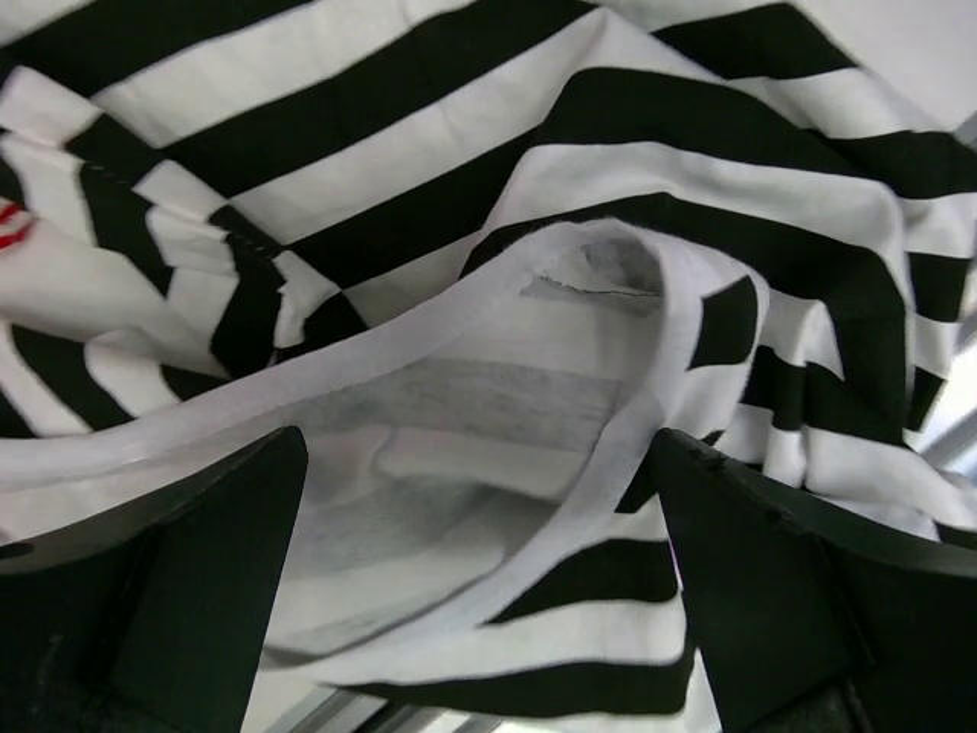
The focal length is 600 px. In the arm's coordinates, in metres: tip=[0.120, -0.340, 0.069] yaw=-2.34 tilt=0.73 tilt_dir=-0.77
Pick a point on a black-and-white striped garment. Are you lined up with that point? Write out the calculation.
Black-and-white striped garment: at (283, 171)
Going straight down, the gripper lands at: (483, 441)
Error right in the image ~ -0.060 m
Error up in the image ~ 0.074 m
Image right, in the arm's axes = (cos(yaw), sin(yaw)) = (cos(-2.34), sin(-2.34)) = (-0.696, -0.718)
Image up, in the arm's axes = (-sin(yaw), cos(yaw)) = (0.718, -0.696)
Move = error right * image right + error up * image up = -0.060 * (-0.696, -0.718) + 0.074 * (0.718, -0.696) = (0.095, -0.008) m
Goal = tip + move = (0.120, -0.340) + (0.095, -0.008) = (0.215, -0.348) m
Distance to move = sqrt(0.095**2 + (-0.008)**2) = 0.095 m
Lined up (within 0.02 m)? 0.095 >= 0.02, so no
